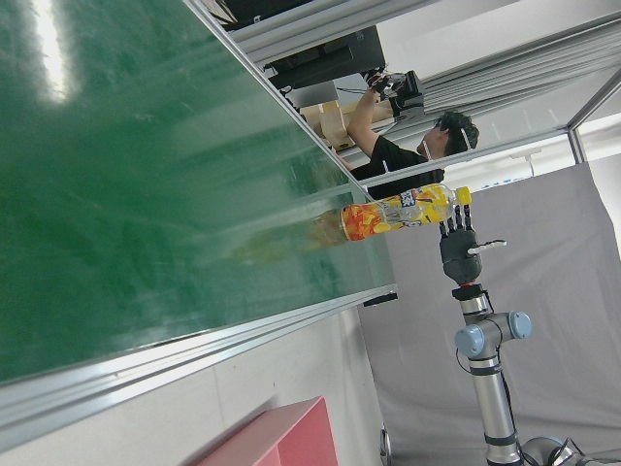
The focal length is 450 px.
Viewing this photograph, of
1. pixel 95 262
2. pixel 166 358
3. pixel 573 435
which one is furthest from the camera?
pixel 573 435

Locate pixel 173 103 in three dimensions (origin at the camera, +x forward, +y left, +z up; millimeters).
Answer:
(287, 89, 83)

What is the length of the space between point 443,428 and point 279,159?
1.462 m

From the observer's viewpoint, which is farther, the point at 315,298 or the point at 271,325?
the point at 315,298

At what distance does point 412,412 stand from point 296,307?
4.635 ft

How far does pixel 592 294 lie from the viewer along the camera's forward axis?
1533 mm

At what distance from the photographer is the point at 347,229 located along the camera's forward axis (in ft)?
2.718

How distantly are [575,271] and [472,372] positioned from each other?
652 millimetres

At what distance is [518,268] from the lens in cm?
160.8

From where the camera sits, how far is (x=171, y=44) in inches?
11.94

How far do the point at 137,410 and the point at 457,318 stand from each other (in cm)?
136.7

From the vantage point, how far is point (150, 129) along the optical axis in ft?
0.832

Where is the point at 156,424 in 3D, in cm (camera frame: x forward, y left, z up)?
(50.8, 17.7, -21.9)

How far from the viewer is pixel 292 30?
631 mm

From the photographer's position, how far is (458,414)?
161.0cm

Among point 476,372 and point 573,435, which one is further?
point 573,435

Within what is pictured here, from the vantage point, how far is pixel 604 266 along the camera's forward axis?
1.530 meters

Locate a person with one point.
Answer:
[408, 156]
